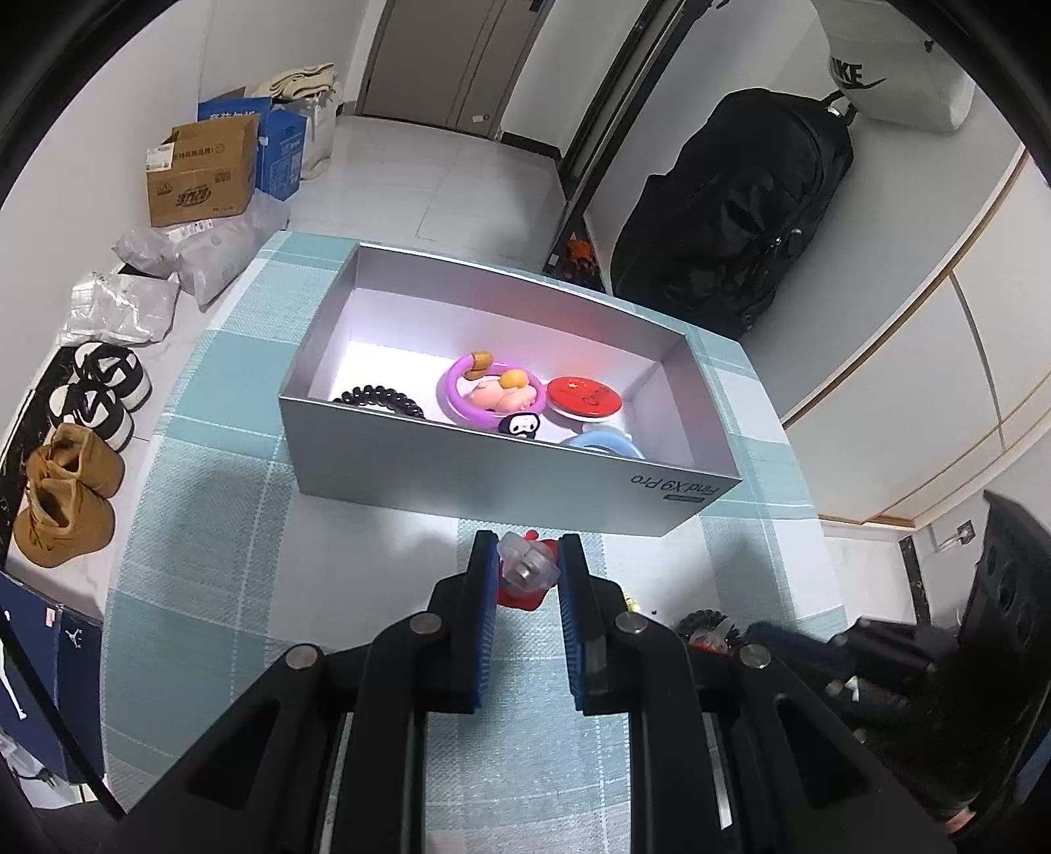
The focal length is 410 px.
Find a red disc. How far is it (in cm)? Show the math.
Location: (584, 398)
Edge pixels: (546, 389), (621, 405)
Span in pixels = √((621 - 546)² + (405 - 389)²) = 77 px
Real span ≈ 4.2 cm
Distance = focal length × real span / span in pixels = 410 × 4.2 / 77 = 22.4 cm
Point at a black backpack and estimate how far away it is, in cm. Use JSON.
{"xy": [736, 217], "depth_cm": 37.8}
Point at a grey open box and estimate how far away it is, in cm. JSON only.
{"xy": [473, 470], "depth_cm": 13.9}
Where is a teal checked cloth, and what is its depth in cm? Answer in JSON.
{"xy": [217, 512], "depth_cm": 13.0}
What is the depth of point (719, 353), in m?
0.344
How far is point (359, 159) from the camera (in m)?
1.215
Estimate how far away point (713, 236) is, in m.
0.412
